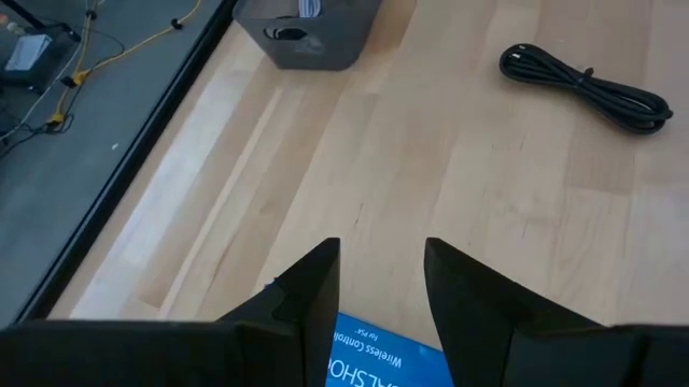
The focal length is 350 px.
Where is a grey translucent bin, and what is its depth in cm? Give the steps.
Pixel: (309, 43)
Endpoints: (250, 34), (367, 34)
Size in the image = 367 - 250 = 117 px
Actual size: about 14.3 cm
Depth = focal length * actual size / size in the image = 350 * 14.3 / 117 = 42.8 cm
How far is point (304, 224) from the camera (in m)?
0.349
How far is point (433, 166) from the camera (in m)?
0.335
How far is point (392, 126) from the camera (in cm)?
37.1
